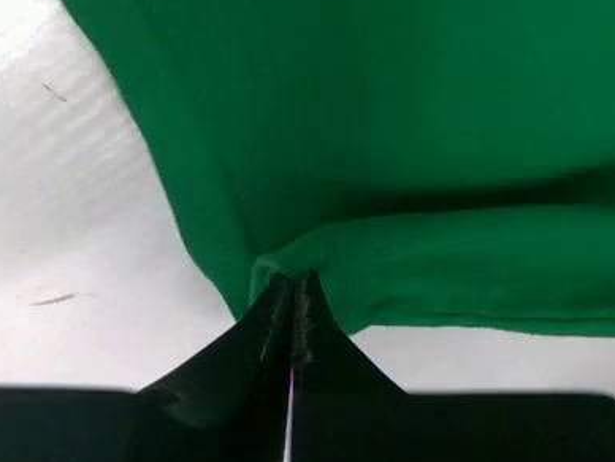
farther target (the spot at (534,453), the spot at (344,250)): spot at (344,250)
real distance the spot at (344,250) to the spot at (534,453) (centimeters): 15.4
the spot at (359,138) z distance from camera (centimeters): 18.0
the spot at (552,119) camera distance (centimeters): 18.5
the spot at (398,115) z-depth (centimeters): 17.8
